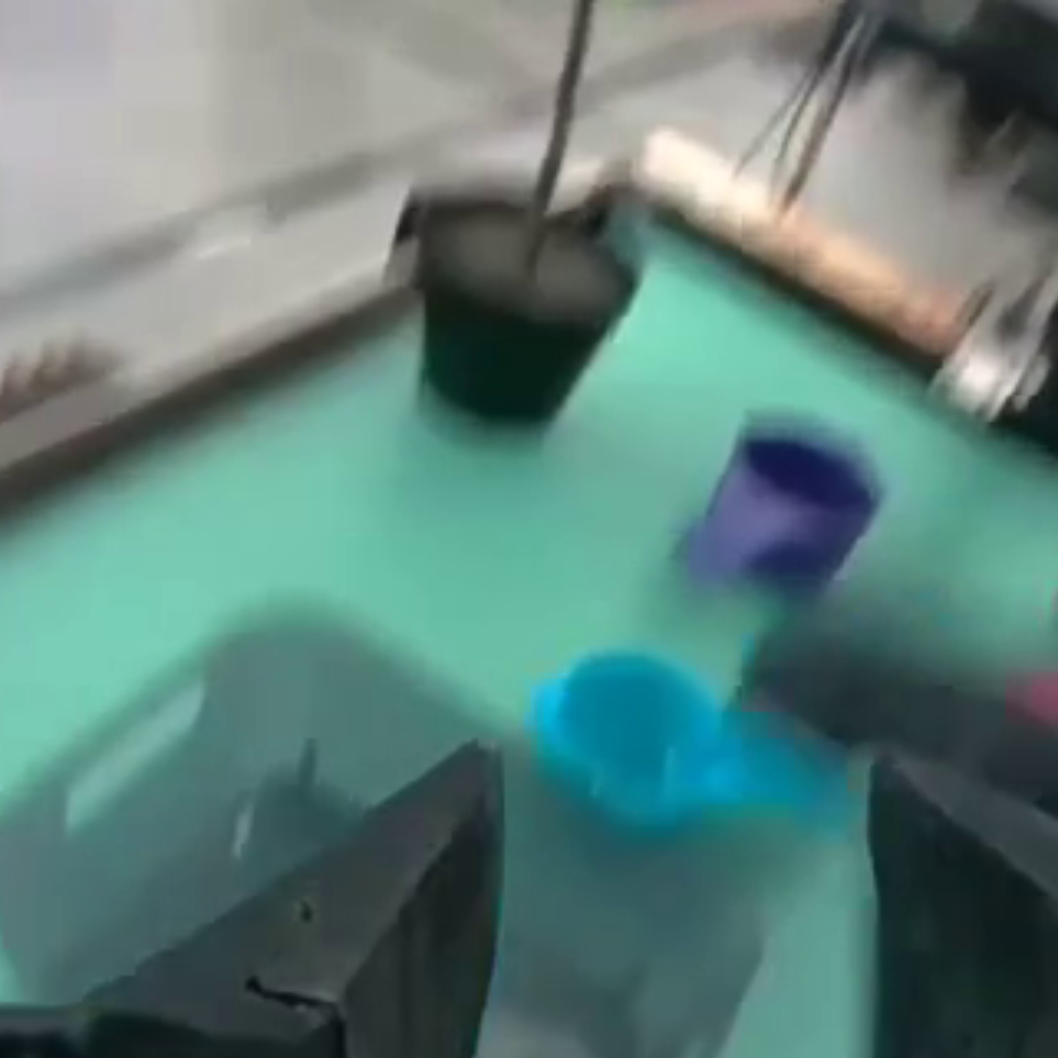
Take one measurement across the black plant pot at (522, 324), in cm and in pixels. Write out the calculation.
Physical span ~ 9.6 cm
Opposite edges: (424, 302), (614, 324)
Span in pixels = sqrt((614 - 424)**2 + (324 - 302)**2) = 191 px
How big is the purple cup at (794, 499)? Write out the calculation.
Physical span ~ 8.9 cm
Opposite edges: (751, 578), (829, 437)
Span in pixels = sqrt((829 - 751)**2 + (578 - 437)**2) = 161 px
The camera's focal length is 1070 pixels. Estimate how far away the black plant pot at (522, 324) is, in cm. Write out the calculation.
Distance from the camera = focal length * physical span / span in pixels = 1070 * 9.6 / 191 = 53.8 cm
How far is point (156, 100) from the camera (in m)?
2.512
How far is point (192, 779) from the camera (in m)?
0.361
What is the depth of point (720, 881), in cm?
42.6
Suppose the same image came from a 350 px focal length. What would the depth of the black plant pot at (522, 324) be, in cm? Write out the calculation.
Distance from the camera = focal length * physical span / span in pixels = 350 * 9.6 / 191 = 17.6 cm
